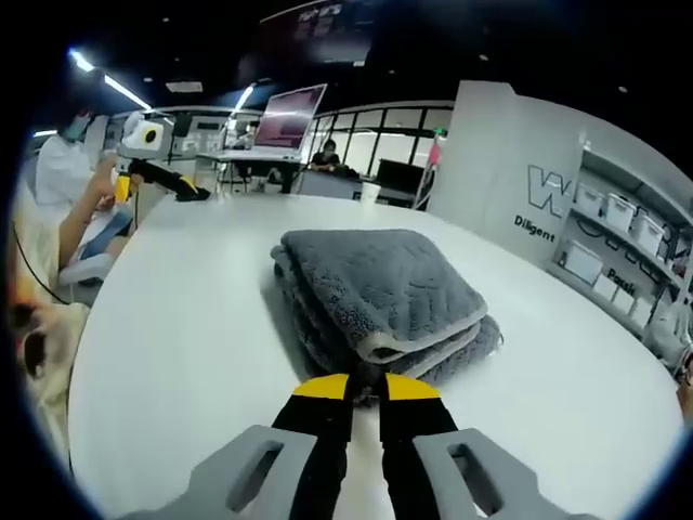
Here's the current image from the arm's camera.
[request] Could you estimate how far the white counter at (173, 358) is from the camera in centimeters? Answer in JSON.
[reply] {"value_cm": 11.0}
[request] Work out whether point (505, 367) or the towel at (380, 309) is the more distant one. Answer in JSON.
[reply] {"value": "point (505, 367)"}
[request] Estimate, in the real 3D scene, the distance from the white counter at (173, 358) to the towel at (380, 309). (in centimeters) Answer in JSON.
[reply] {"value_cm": 14.8}
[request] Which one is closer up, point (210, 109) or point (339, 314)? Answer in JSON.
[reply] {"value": "point (339, 314)"}
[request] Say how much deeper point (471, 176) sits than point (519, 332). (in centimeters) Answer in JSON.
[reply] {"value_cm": 211.3}
